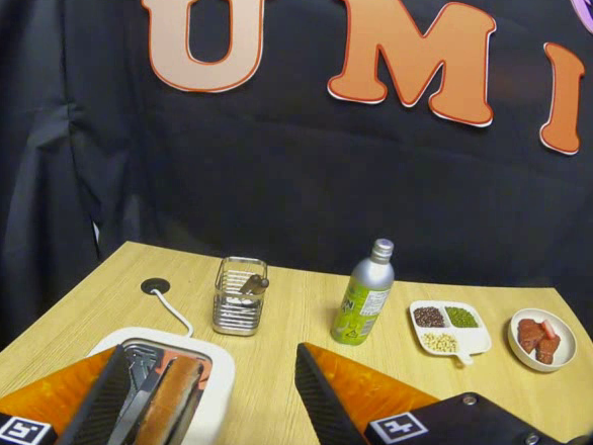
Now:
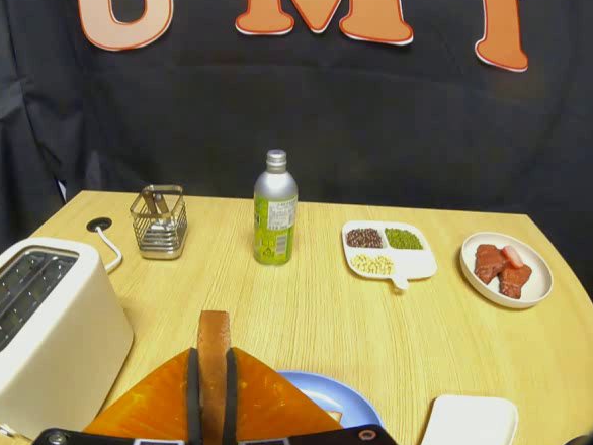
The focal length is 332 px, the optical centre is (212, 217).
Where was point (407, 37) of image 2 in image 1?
[487, 120]
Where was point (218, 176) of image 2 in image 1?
[275, 242]
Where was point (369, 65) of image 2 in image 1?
[448, 145]
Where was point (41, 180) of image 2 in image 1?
[77, 220]
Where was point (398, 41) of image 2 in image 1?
[478, 123]
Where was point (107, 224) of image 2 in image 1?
[165, 286]
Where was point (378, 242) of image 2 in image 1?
[441, 321]
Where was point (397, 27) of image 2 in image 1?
[480, 108]
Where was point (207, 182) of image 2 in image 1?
[263, 247]
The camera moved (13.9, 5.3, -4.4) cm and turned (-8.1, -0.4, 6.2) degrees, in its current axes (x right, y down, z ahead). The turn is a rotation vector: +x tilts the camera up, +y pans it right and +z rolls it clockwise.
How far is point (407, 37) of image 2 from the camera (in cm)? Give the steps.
Same point in image 1: (487, 120)
Lens distortion: too large to triangulate
Estimated depth ≈ 46.9 cm
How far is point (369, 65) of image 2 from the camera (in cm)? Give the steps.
Same point in image 1: (448, 145)
Lens distortion: too large to triangulate
Estimated depth ≈ 53.5 cm
